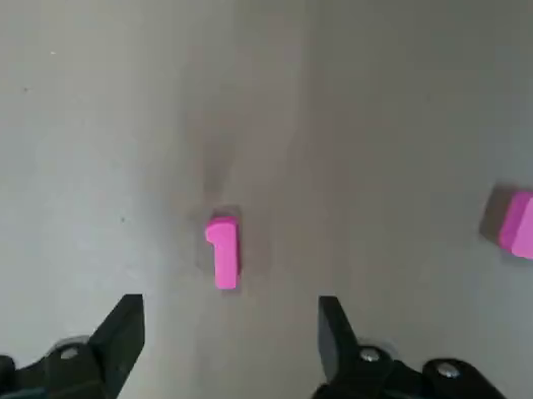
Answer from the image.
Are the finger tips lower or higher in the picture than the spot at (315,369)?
higher
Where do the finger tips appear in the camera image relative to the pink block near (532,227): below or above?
below
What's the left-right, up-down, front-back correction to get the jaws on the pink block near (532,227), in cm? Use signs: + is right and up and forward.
(15.0, 2.1, 4.9)
